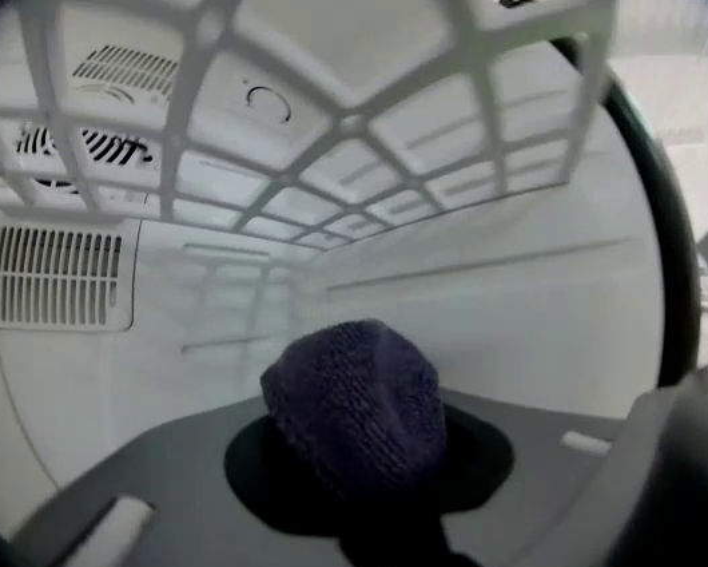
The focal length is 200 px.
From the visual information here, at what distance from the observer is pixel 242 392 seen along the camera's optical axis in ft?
0.348

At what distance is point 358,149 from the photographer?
0.109 m

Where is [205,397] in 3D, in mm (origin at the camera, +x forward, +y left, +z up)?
(91, 85, -65)

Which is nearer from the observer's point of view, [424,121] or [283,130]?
[424,121]

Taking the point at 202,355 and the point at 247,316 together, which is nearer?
the point at 202,355

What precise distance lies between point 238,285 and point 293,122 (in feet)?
0.440

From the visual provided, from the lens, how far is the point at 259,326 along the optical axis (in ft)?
0.393

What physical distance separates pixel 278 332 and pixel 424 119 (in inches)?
5.88

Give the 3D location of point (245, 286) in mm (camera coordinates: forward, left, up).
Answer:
(117, 67, -2)

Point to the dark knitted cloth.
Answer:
(354, 408)

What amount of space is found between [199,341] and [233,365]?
24 millimetres

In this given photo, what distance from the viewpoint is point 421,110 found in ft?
0.273

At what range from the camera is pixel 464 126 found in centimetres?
7.1

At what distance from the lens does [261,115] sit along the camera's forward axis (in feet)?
0.397

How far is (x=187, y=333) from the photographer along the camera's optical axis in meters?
0.090

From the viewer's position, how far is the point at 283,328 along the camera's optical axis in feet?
0.426

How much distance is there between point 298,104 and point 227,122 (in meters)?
0.065
